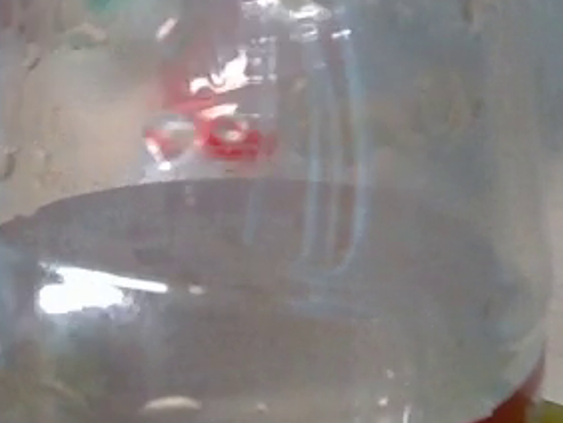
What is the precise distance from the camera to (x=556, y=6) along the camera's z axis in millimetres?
262

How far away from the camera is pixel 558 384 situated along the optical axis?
0.817ft

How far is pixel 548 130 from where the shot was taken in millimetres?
258

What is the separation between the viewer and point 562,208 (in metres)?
0.25
